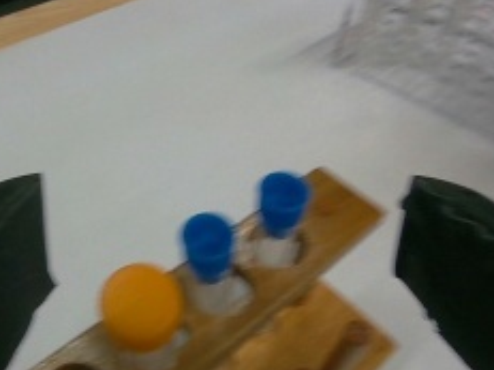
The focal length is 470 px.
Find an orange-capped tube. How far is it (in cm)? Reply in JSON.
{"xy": [142, 306], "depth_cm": 11.4}
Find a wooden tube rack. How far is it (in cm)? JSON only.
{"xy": [229, 341], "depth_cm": 15.1}
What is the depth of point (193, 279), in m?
0.14
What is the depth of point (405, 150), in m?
0.34
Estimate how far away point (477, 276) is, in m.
0.07
